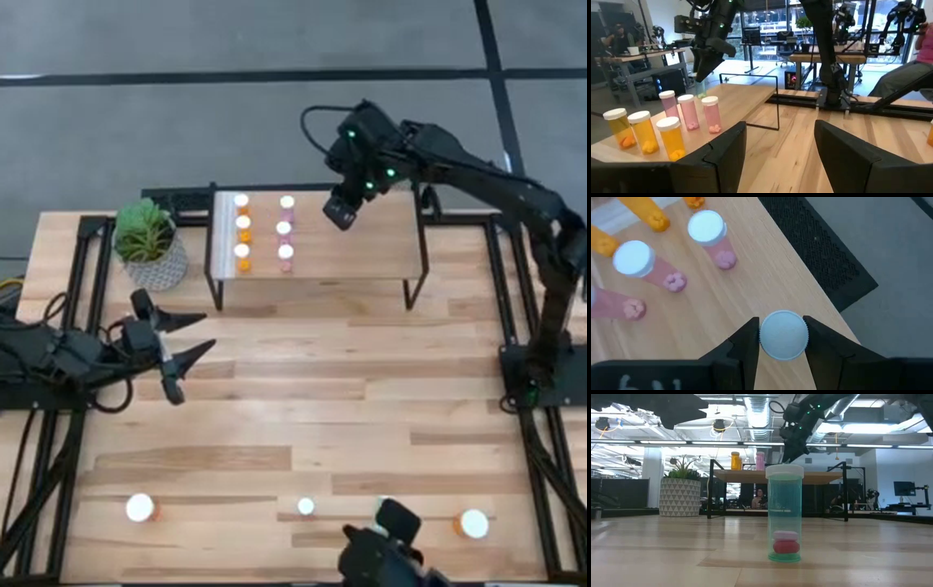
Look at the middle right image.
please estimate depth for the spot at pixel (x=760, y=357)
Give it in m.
Roughly 0.162 meters.
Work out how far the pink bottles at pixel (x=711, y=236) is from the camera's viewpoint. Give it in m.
Roughly 0.124 meters.
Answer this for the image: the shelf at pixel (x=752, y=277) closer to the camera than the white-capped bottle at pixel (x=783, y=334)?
No.
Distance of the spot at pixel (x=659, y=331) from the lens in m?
Roughly 0.171 meters.
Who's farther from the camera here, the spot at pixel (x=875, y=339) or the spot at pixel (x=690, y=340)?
The spot at pixel (x=875, y=339).
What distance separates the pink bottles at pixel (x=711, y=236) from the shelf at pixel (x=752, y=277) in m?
Roughly 0.066 meters.
